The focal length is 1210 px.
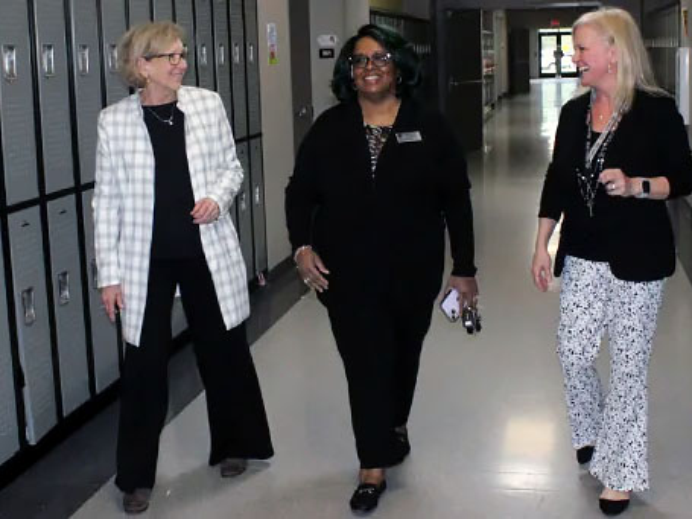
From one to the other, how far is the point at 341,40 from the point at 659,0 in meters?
5.04

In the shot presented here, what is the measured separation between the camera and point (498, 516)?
3694 millimetres

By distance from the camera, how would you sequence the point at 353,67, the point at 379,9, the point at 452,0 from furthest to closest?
the point at 452,0, the point at 379,9, the point at 353,67

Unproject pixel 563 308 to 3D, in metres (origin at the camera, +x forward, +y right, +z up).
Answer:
(3.67, 0.66, -0.15)

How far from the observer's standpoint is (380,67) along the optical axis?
3.62 metres

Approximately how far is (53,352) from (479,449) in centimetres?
161

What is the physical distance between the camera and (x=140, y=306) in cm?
371

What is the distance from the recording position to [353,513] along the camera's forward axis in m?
3.74

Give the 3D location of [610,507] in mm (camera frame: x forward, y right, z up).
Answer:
(3655, 805, -755)

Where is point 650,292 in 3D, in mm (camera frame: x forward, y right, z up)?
(3532, 895, -98)

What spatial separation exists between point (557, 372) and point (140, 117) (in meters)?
2.45

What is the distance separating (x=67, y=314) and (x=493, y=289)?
329 cm

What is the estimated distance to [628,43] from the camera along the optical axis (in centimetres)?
348

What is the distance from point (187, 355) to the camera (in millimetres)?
5901

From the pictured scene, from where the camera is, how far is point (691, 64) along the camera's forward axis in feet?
33.0

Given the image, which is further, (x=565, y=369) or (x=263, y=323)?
(x=263, y=323)

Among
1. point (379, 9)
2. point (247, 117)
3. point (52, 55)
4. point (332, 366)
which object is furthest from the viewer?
point (379, 9)

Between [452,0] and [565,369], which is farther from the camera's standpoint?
[452,0]

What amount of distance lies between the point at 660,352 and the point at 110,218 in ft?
9.70

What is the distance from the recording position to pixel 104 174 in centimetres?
370

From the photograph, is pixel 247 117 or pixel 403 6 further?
pixel 403 6

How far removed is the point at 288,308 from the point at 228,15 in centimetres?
172

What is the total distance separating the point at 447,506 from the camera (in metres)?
3.79
